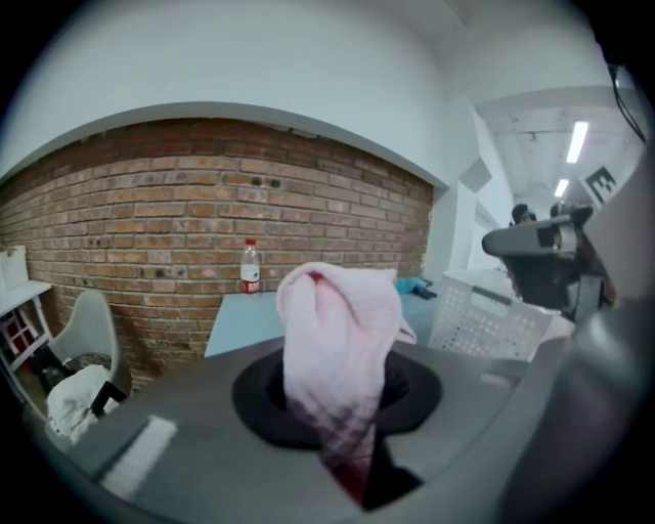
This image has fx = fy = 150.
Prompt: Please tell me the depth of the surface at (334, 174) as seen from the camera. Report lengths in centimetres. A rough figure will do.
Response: about 64 centimetres

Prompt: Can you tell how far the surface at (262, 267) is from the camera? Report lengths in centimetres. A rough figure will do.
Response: about 59 centimetres

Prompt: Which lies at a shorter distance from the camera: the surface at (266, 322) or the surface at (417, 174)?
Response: the surface at (266, 322)

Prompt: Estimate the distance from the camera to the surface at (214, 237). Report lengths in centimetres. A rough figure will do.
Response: about 49 centimetres

